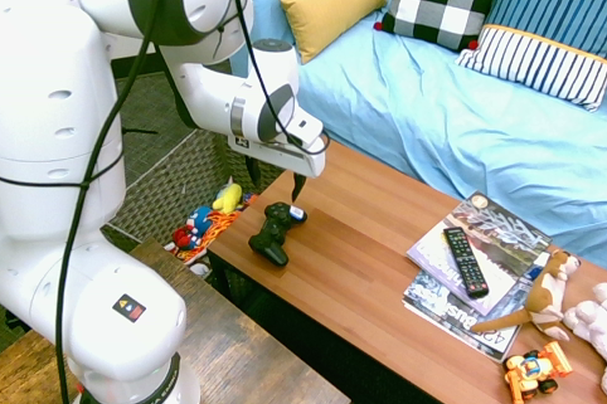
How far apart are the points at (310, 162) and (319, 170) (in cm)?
2.4
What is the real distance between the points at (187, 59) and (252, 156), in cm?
38.6
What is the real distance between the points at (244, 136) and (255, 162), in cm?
21.9
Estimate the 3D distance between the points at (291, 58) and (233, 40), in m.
0.240
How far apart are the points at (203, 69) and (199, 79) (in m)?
0.020
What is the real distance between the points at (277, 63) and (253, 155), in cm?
24.4
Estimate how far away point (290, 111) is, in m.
0.806
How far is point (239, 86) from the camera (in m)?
0.767
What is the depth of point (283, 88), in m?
0.784
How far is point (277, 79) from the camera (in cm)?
78.2
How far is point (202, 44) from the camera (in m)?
0.561
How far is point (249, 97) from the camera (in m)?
0.753
